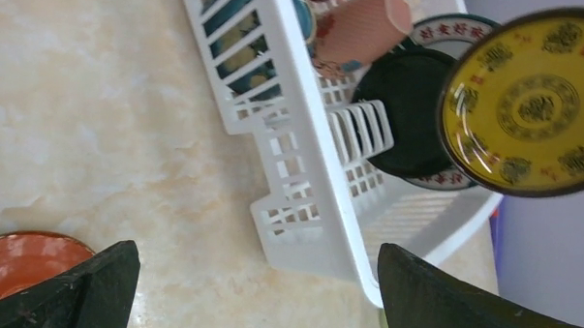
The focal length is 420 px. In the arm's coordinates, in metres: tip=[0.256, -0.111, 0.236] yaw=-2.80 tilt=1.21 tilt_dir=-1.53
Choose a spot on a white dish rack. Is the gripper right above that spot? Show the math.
White dish rack: at (337, 209)
Where the gripper would land: (75, 278)
Offset right in the image ≈ 0.134 m
Offset up in the image ≈ 0.048 m
Image right, in the arm's axes = (cos(yaw), sin(yaw)) = (cos(-2.80), sin(-2.80)) = (-0.942, -0.335)
Image up, in the arm's axes = (-sin(yaw), cos(yaw)) = (0.335, -0.942)
Move = offset right * image right + offset up * image up = 0.134 * (-0.942, -0.335) + 0.048 * (0.335, -0.942) = (-0.110, -0.090) m
Goal = tip + move = (0.256, -0.111) + (-0.110, -0.090) = (0.146, -0.201) m
Length of the move = sqrt((-0.110)^2 + (-0.090)^2) = 0.142 m
Lined up (within 0.02 m)? 0.142 >= 0.02, so no
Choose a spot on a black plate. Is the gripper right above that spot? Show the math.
Black plate: at (403, 81)
Where the gripper would land: (75, 278)
Offset right in the image ≈ 0.319 m
Offset up in the image ≈ 0.234 m
Image right, in the arm's axes = (cos(yaw), sin(yaw)) = (cos(-2.80), sin(-2.80)) = (-0.942, -0.335)
Image up, in the arm's axes = (-sin(yaw), cos(yaw)) = (0.335, -0.942)
Move = offset right * image right + offset up * image up = 0.319 * (-0.942, -0.335) + 0.234 * (0.335, -0.942) = (-0.222, -0.327) m
Goal = tip + move = (0.256, -0.111) + (-0.222, -0.327) = (0.034, -0.438) m
Length of the move = sqrt((-0.222)^2 + (-0.327)^2) = 0.395 m
Lined up (within 0.02 m)? 0.395 >= 0.02, so no
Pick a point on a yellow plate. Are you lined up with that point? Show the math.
Yellow plate: at (557, 74)
Where the gripper would land: (75, 278)
Offset right in the image ≈ 0.265 m
Offset up in the image ≈ 0.151 m
Image right, in the arm's axes = (cos(yaw), sin(yaw)) = (cos(-2.80), sin(-2.80)) = (-0.942, -0.335)
Image up, in the arm's axes = (-sin(yaw), cos(yaw)) = (0.335, -0.942)
Move = offset right * image right + offset up * image up = 0.265 * (-0.942, -0.335) + 0.151 * (0.335, -0.942) = (-0.199, -0.231) m
Goal = tip + move = (0.256, -0.111) + (-0.199, -0.231) = (0.057, -0.342) m
Length of the move = sqrt((-0.199)^2 + (-0.231)^2) = 0.305 m
Lined up (within 0.02 m)? 0.305 >= 0.02, so no
